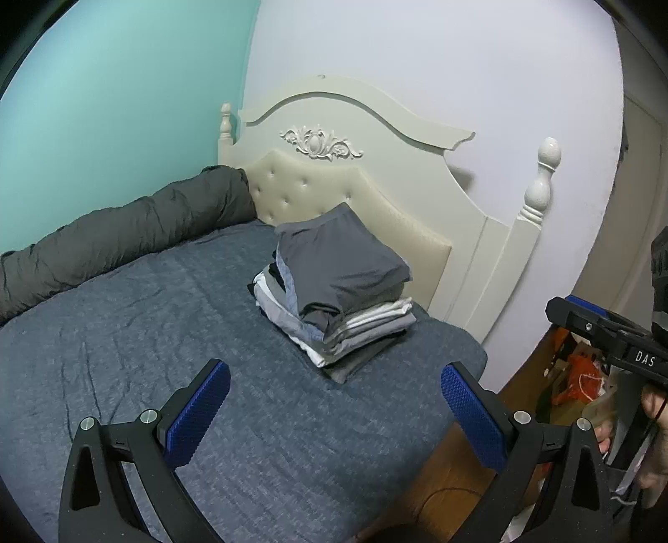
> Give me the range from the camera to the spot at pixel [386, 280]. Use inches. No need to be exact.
18 in
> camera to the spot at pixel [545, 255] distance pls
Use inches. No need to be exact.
20 in
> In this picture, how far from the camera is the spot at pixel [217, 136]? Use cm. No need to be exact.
111 cm
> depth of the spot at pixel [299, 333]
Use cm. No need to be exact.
49 cm
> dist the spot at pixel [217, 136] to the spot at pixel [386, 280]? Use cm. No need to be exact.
125 cm
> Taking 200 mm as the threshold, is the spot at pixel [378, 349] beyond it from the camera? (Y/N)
Y
